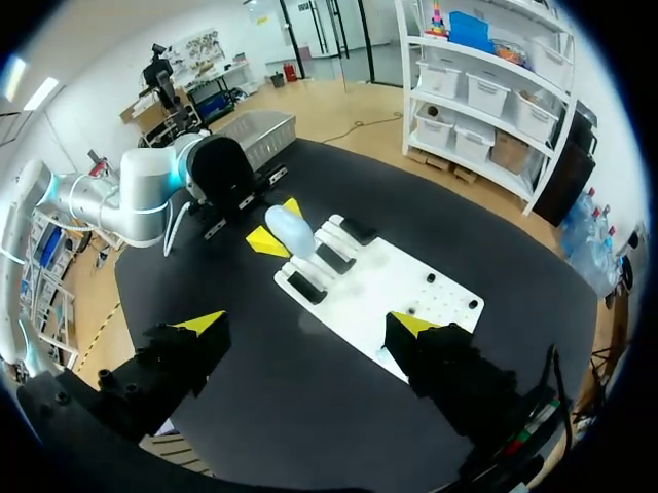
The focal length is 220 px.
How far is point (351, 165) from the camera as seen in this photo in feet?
1.519

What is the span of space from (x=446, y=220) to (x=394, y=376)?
27.4 cm

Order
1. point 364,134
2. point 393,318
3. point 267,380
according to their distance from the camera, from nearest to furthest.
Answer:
1. point 393,318
2. point 267,380
3. point 364,134

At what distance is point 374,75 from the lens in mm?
2599

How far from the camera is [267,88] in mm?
3423

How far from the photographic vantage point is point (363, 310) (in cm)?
28.2

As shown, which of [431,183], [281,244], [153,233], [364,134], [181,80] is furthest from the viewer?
[181,80]

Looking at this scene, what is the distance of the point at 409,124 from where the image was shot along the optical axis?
4.443 feet

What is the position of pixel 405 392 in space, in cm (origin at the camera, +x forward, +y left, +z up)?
(20.9, -11.5, -19.6)

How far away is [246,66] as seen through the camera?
3.001 metres

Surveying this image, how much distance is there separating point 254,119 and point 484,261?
2.429 ft

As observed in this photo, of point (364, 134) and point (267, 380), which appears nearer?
point (267, 380)

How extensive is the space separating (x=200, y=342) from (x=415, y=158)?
1.799 metres

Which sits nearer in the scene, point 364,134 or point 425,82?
point 425,82

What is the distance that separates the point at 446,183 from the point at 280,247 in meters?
1.568

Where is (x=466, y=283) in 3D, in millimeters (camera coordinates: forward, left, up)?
(269, -229, -68)

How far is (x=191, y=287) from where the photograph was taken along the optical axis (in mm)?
363

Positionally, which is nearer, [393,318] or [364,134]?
[393,318]

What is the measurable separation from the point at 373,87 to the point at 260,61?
7.968 feet

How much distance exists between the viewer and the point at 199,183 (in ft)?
0.718

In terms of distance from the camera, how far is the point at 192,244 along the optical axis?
42.1cm

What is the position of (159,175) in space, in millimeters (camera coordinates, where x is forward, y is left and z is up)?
(276, 253, 105)

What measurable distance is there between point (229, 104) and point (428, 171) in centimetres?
330.5
